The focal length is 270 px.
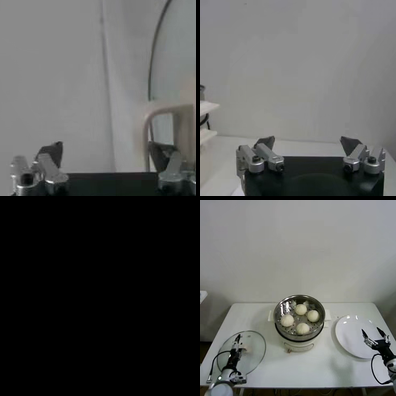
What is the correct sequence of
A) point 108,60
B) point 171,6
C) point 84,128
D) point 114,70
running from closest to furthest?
point 171,6 → point 114,70 → point 108,60 → point 84,128

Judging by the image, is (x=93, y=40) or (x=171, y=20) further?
(x=93, y=40)

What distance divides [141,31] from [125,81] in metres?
0.135

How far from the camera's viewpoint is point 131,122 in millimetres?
481

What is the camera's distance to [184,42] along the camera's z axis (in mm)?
251

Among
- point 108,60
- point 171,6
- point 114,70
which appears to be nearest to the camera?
point 171,6

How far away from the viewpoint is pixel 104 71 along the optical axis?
2.061ft

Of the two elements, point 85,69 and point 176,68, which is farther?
point 85,69

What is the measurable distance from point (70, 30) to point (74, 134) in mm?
244

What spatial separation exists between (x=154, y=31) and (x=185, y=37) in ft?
0.240

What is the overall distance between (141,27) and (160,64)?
2.93 inches

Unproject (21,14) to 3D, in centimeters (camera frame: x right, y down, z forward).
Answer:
(-16.7, -18.0, 56.3)

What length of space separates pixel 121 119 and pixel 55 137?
18.2 centimetres

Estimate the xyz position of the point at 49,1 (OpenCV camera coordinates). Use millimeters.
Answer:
(-107, -212, 571)

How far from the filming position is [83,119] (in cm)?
64.0

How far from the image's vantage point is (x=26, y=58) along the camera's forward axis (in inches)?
22.99

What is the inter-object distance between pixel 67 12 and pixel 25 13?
0.299 feet

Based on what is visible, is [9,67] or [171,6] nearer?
[171,6]

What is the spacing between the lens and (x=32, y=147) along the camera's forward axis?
0.625 m

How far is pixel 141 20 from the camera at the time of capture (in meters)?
0.354

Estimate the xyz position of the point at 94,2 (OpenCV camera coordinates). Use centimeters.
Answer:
(-0.9, -21.8, 59.3)

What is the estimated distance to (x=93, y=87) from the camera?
63.1cm

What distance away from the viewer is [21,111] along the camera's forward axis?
60.4 cm
